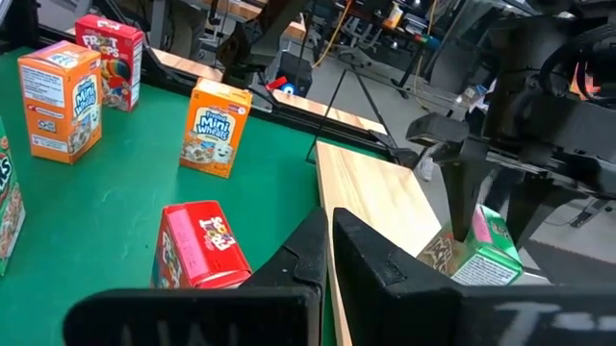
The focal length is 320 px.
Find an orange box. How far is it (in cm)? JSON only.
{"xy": [61, 68], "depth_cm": 30.8}
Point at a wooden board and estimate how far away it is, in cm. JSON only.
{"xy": [367, 185], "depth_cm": 49.7}
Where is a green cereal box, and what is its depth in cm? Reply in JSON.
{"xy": [479, 260], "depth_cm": 25.1}
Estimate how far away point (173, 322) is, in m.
0.035
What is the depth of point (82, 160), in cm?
38.4
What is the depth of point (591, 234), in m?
2.755
